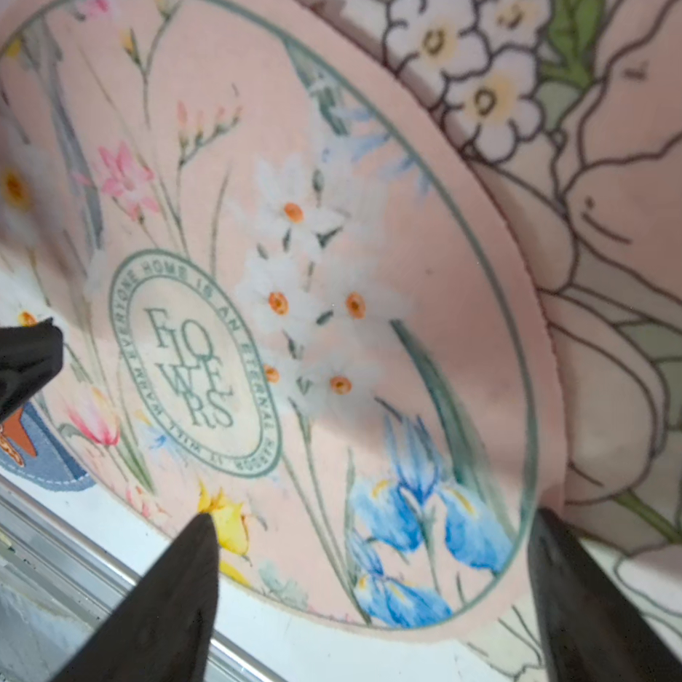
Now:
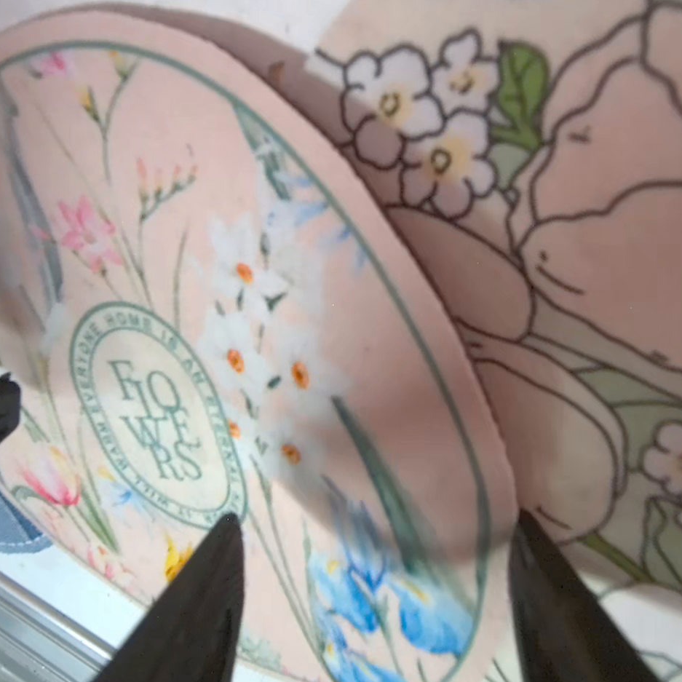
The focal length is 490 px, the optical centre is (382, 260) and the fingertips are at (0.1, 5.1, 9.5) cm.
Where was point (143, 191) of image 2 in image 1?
[182, 136]
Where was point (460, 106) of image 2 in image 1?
[508, 42]
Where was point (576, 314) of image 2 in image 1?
[621, 264]
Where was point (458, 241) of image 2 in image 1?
[501, 186]
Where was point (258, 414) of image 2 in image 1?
[302, 353]
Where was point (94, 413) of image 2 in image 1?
[132, 358]
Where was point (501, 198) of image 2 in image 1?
[547, 141]
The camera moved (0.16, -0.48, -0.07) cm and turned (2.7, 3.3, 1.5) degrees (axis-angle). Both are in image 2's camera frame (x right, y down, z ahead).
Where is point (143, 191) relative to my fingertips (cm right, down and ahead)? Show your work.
Match in image 1: (182, 136)
Lens distortion: small, but non-square pixels can throw off triangulation
Estimated depth: about 10.0 cm
Right of the camera = (x - centre x) * depth / focal length = (143 - 382) * 10.0 / 490 = -4.9 cm
Down from the camera = (y - centre y) * depth / focal length = (191 - 260) * 10.0 / 490 = -1.4 cm
Offset = (right, down, depth) - fingertips = (-4.9, -1.4, 10.0) - (0.1, 5.1, 9.5) = (-5.0, -6.5, 0.5) cm
Between the fingers? no
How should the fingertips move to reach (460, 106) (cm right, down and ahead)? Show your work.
Match in image 1: (508, 42)
Lens distortion: small, but non-square pixels can throw off triangulation
Estimated depth: about 7.6 cm
Right of the camera: about 1.2 cm
Down from the camera: about -2.2 cm
Offset = (right, down, depth) - fingertips = (1.2, -2.2, 7.6) - (0.1, 5.1, 9.5) = (1.1, -7.3, -1.9) cm
Between the fingers? no
